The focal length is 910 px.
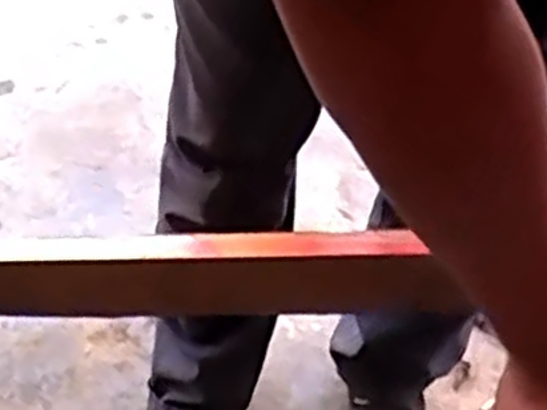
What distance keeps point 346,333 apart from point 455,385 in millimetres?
165

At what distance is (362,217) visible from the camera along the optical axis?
1.449m

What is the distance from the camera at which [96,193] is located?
1.394 meters

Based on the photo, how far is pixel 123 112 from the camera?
1527 millimetres

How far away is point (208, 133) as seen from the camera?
0.764 meters

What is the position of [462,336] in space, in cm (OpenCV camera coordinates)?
(21.5, 15.1, 105.9)

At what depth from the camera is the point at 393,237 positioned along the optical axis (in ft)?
2.506

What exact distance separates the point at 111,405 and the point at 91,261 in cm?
44.7

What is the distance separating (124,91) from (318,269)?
2.919 feet

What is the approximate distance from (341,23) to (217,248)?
1.222 ft

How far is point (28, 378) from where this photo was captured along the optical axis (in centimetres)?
113.6

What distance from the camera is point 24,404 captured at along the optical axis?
1113 millimetres

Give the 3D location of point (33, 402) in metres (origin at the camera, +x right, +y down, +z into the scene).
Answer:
(-0.303, 0.250, 1.115)

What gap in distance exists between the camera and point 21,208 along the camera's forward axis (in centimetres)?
137.5

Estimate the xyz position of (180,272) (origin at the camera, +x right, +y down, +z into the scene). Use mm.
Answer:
(-78, 56, 754)

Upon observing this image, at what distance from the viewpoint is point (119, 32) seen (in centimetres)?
168.5
